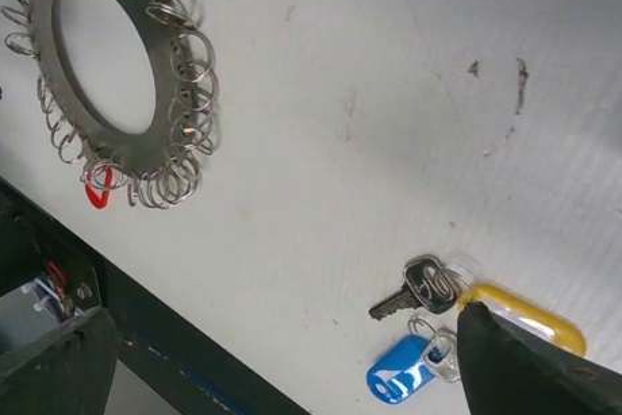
Question: What's the along-axis gap between the gripper tips and the yellow-tagged key (centimeters)? Roughly is fine. Just the number.
Answer: 3

Question: How far do I need to slide sideways to line up with the yellow-tagged key (centimeters)? Roughly is fine. Just the number. Positive means left.
Answer: -10

